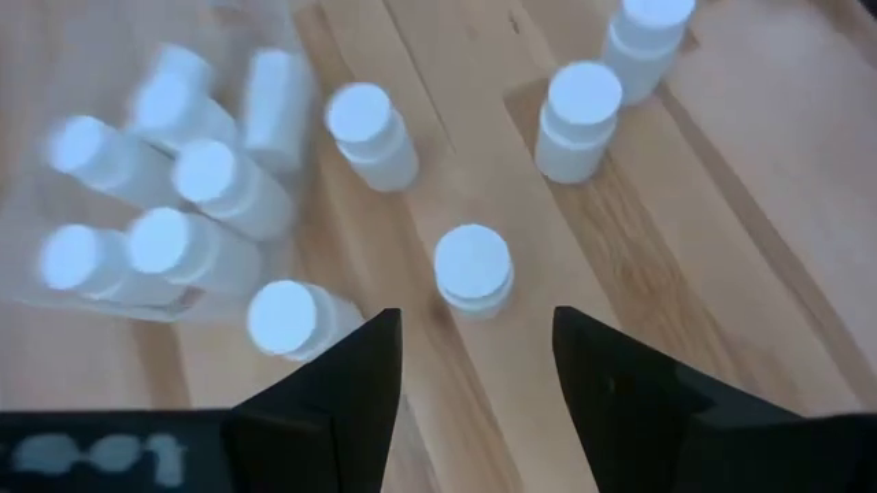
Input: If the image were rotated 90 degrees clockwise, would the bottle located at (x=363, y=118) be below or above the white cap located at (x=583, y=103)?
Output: Above
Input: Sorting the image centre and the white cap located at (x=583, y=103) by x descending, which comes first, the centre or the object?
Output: The object
